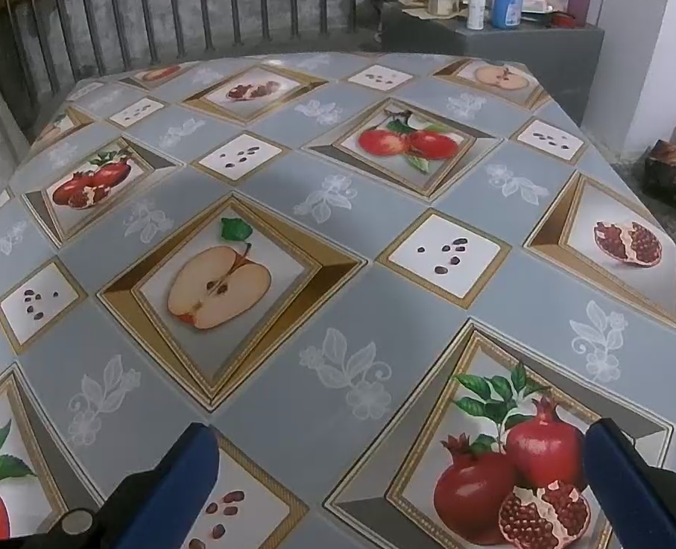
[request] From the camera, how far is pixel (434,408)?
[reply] Around 21.6 centimetres.
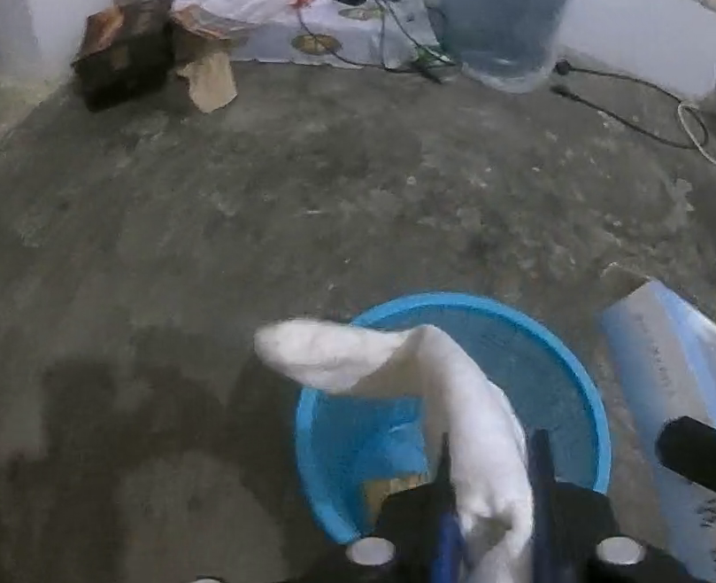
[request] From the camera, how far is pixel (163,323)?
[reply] Around 68.2 centimetres.
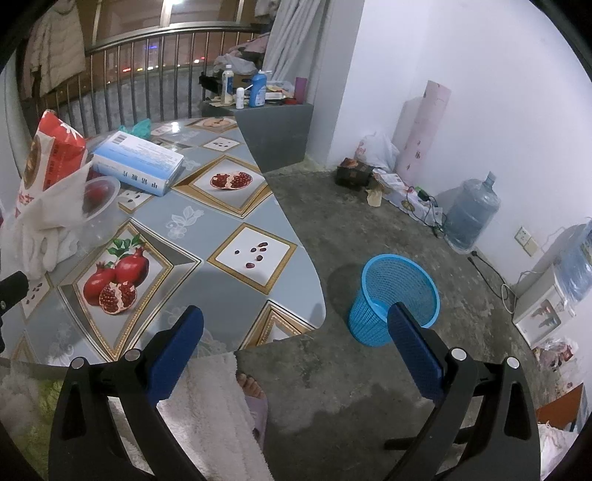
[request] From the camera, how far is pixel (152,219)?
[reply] Around 23.9 centimetres.
